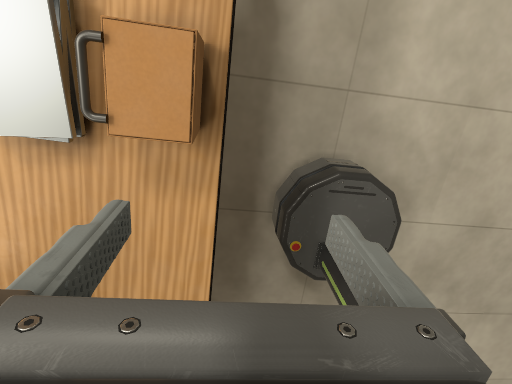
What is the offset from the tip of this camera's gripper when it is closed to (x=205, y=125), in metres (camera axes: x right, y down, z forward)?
(-0.075, -0.134, 0.339)

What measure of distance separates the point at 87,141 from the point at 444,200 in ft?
5.289

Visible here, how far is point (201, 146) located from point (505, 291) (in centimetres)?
217.0

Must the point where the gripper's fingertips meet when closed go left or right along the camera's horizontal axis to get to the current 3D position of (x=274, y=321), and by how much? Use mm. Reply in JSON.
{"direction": "right", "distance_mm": 17}

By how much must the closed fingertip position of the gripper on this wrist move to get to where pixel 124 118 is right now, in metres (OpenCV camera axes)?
(-0.156, -0.112, 0.207)

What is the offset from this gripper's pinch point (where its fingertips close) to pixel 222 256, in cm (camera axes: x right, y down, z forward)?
(-15.9, 31.4, 131.4)

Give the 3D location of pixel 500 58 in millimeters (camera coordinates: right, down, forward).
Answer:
(1065, -581, 1251)

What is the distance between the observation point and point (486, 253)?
1641mm

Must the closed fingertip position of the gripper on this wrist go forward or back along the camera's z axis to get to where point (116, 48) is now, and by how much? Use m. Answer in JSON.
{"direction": "forward", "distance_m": 0.178}

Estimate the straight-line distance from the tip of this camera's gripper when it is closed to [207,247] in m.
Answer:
0.447

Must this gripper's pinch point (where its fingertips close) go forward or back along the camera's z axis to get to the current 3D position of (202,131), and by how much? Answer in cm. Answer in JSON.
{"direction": "forward", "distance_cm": 34.3}

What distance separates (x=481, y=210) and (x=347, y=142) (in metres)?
0.872

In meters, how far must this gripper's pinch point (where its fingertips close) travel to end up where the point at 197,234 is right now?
0.433

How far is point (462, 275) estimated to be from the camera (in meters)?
1.684

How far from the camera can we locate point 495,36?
47.85 inches

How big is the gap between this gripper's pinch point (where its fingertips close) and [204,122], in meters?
0.373

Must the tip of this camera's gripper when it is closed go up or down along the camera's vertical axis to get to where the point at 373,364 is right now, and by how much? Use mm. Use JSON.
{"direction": "down", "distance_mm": 19}

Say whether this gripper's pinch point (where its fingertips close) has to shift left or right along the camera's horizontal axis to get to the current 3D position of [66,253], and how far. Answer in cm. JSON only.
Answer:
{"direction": "left", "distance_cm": 5.6}

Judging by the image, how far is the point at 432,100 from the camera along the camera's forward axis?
4.227 feet

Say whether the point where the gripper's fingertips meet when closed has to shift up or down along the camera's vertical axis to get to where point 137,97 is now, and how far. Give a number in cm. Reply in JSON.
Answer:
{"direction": "up", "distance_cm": 13.7}
